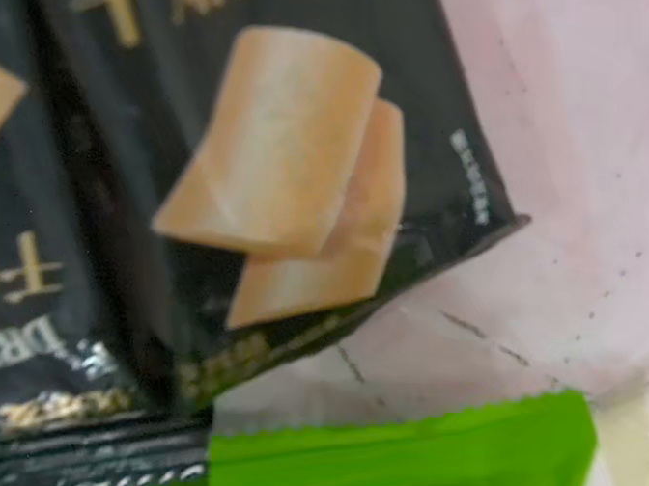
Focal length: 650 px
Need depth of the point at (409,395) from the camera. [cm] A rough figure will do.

~11 cm

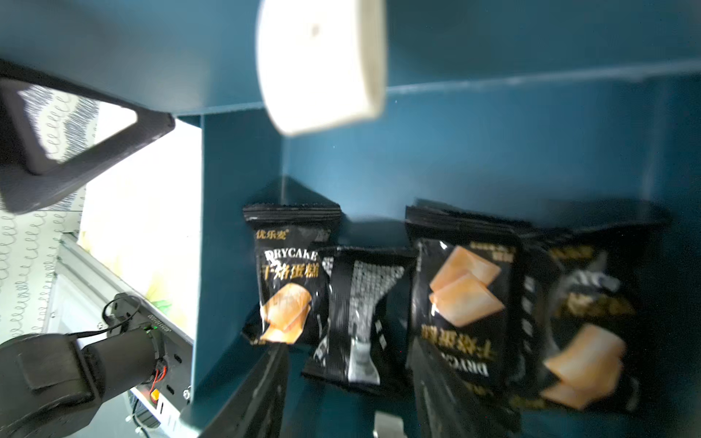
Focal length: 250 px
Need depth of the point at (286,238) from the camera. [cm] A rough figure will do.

~13 cm

